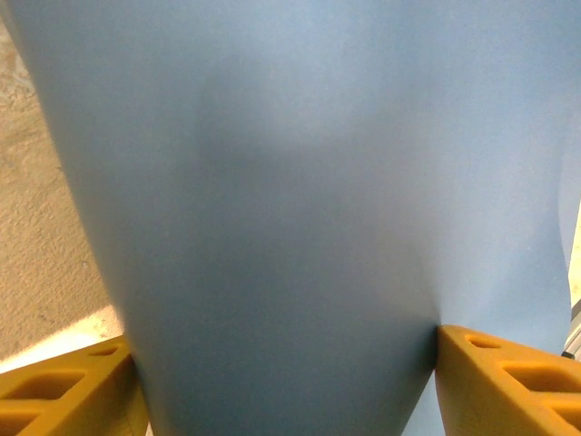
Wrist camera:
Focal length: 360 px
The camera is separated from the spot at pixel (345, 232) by 6.9 cm.
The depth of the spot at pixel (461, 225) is 8.4 cm.
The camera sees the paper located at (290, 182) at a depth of 6.3 cm.
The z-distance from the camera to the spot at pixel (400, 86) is 6.8 cm.
